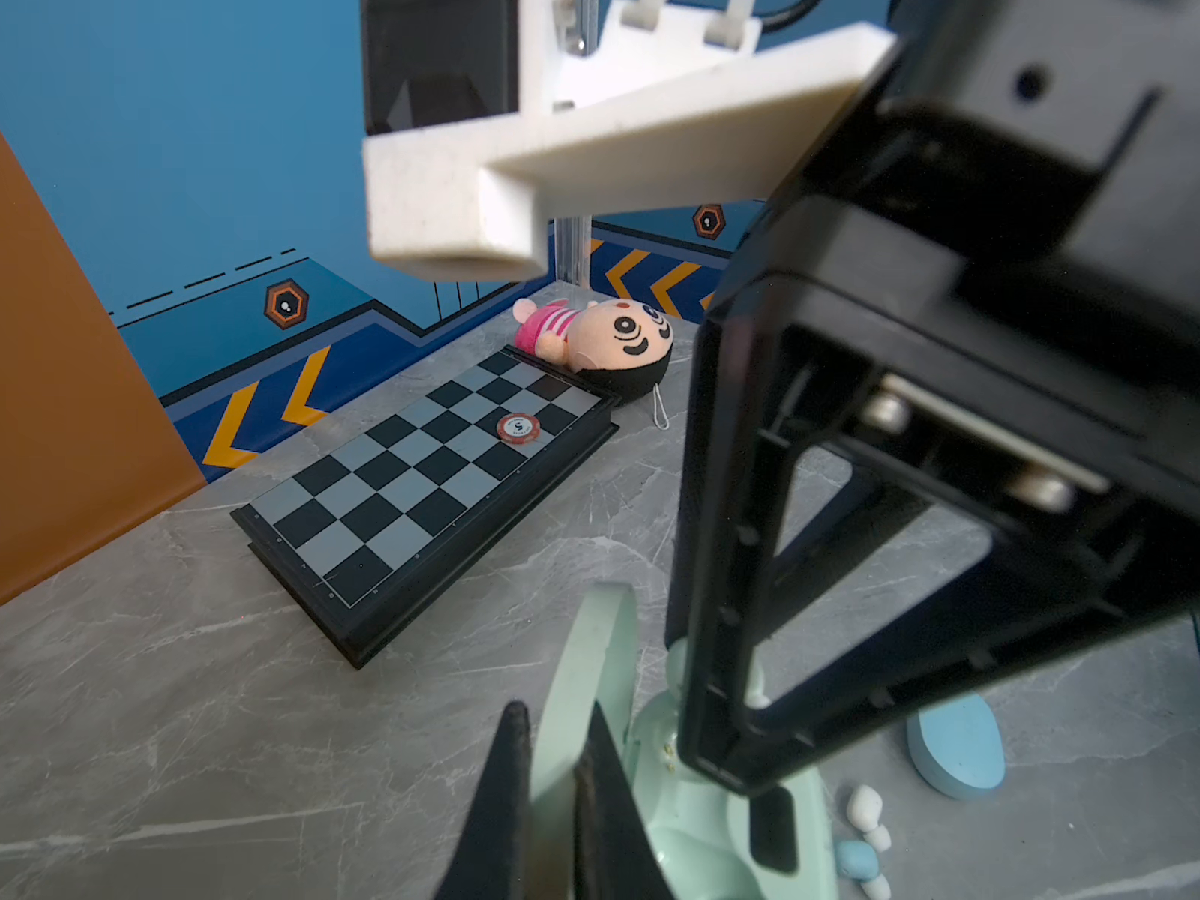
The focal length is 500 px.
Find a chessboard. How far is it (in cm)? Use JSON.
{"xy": [367, 532], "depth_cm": 37.9}
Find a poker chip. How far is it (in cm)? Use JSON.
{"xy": [517, 429], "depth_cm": 46.3}
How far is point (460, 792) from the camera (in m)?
0.287
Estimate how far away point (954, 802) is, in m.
0.280
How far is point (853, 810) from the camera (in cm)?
26.9
